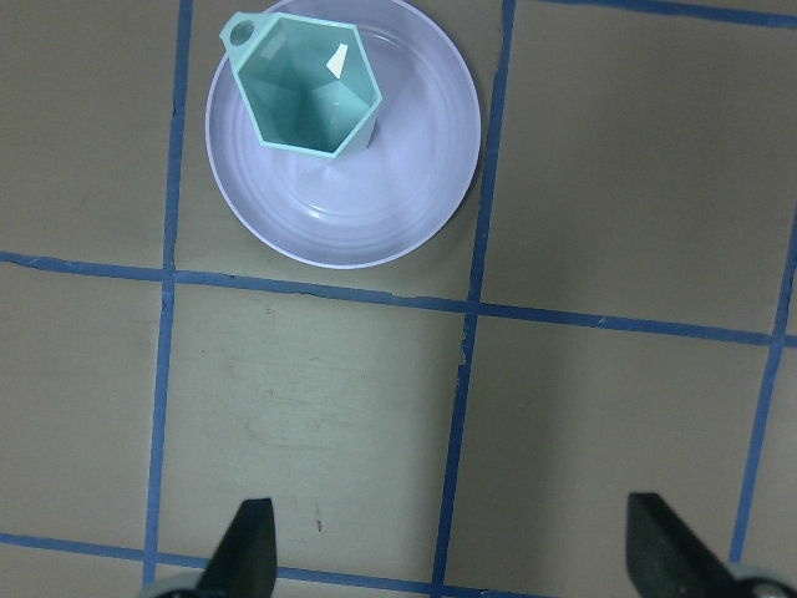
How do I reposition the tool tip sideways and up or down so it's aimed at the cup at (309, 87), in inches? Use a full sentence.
In the wrist camera view, aligning the jaws with the cup at (309, 87) takes a move of 3.3 inches to the left and 7.3 inches up.
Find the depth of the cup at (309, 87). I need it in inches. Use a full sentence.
The z-distance from the camera to the cup at (309, 87) is 16.9 inches.
